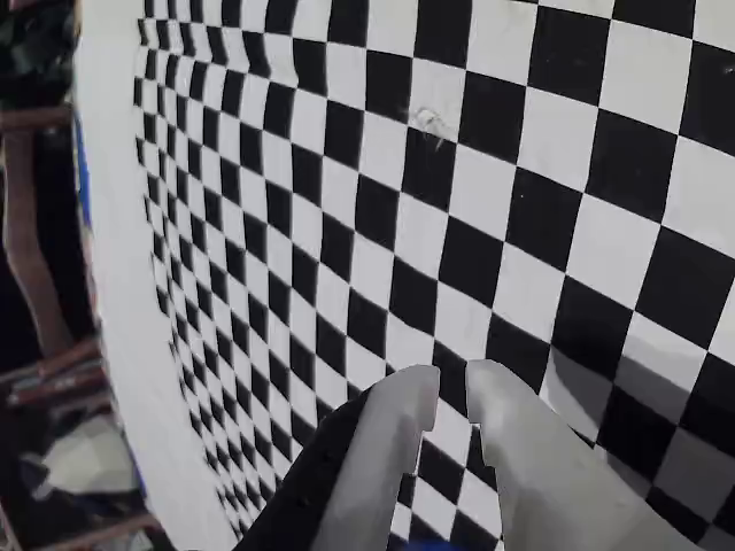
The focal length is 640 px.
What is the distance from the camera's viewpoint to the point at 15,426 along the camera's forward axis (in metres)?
1.268

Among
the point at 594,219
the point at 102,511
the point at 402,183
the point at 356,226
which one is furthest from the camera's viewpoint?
the point at 102,511

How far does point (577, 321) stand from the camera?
14.7 cm

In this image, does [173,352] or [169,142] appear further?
[173,352]

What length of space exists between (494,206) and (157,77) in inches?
10.06

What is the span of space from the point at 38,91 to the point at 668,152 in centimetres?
106.4

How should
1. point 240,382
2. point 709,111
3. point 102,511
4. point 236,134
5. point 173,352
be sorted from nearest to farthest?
1. point 709,111
2. point 236,134
3. point 240,382
4. point 173,352
5. point 102,511

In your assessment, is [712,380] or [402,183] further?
[402,183]

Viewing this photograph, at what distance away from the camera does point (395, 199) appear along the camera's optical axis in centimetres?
18.8

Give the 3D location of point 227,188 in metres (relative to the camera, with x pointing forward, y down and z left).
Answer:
(0.274, -0.037, 0.084)

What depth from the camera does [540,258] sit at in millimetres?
152

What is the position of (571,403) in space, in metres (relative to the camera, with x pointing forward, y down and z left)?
(0.155, 0.034, -0.040)

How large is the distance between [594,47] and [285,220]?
0.151 metres

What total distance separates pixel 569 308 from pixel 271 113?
0.462 feet

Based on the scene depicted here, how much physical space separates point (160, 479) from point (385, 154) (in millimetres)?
568

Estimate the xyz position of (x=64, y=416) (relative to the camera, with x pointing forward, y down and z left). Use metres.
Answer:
(1.375, 0.383, 0.918)

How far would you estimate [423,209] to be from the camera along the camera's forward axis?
0.180 m

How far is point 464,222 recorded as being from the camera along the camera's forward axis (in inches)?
6.63

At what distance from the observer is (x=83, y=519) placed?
4.272ft

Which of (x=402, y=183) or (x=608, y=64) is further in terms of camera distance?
(x=402, y=183)

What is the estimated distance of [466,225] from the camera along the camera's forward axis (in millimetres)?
168

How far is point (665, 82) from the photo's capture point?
11.4 centimetres

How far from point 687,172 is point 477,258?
6.7cm
